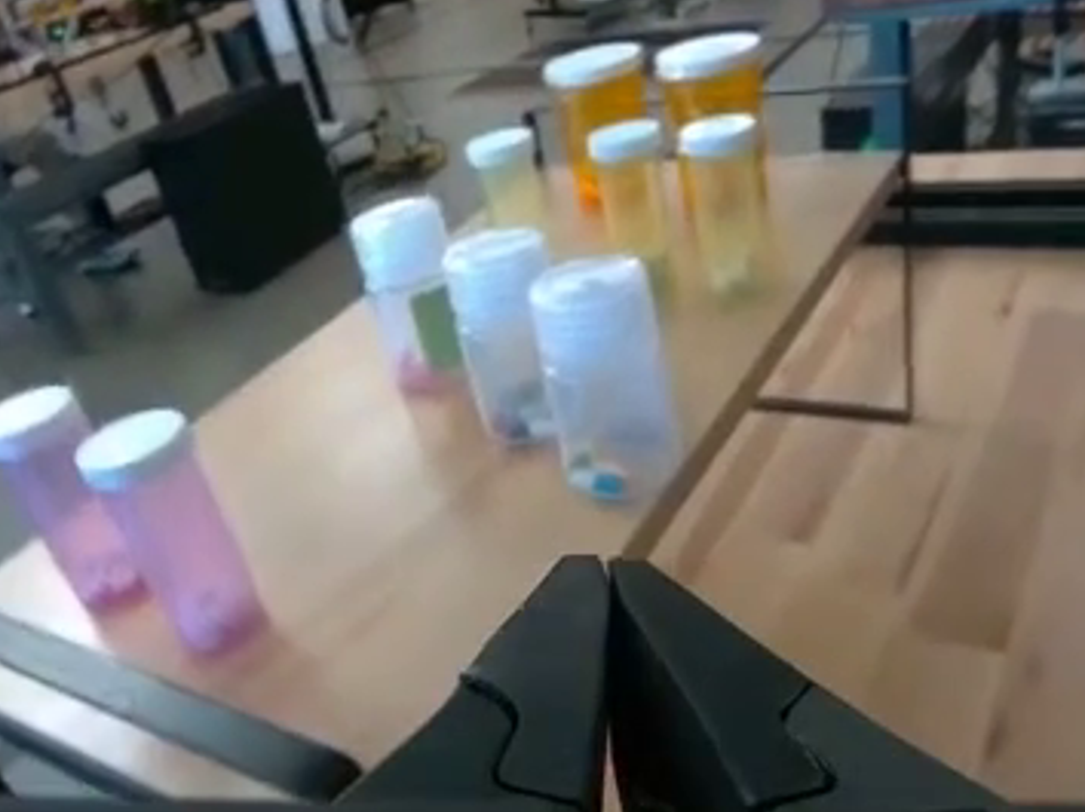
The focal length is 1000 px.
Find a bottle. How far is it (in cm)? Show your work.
Position in the image: (599, 375)
Opposite edges: (587, 262), (625, 497)
Span in the image = √((625 − 587)² + (497 − 262)²) = 238 px
Actual span ≈ 6.7 cm
Depth = focal length × actual span ÷ span in the image = 1000 × 6.7 ÷ 238 = 28.2 cm
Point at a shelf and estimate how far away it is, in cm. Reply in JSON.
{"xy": [433, 537], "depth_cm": 28.0}
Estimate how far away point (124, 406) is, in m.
2.700
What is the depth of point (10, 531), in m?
2.272
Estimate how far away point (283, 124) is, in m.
3.295
